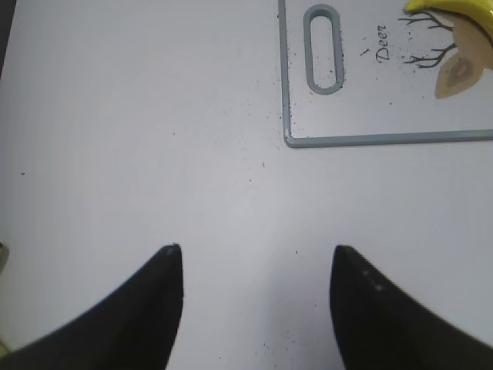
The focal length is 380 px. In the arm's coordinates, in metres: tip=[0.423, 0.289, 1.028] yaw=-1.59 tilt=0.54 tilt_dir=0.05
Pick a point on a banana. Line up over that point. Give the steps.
Banana: at (478, 11)
Spot straight below the gripper: (262, 252)
Error right in the image ~ 0.223 m
Error up in the image ~ 0.248 m
Image right, in the arm's axes = (cos(yaw), sin(yaw)) = (cos(-1.59), sin(-1.59)) = (-0.019, -1.000)
Image up, in the arm's axes = (-sin(yaw), cos(yaw)) = (1.000, -0.019)
Move = error right * image right + error up * image up = 0.223 * (-0.019, -1.000) + 0.248 * (1.000, -0.019) = (0.244, -0.228) m
Target = tip + move = (0.423, 0.289) + (0.244, -0.228) = (0.667, 0.061) m
Distance to move = sqrt(0.244**2 + (-0.228)**2) = 0.334 m
Lined up before moving (within 0.02 m)? 0.334 >= 0.02, so no
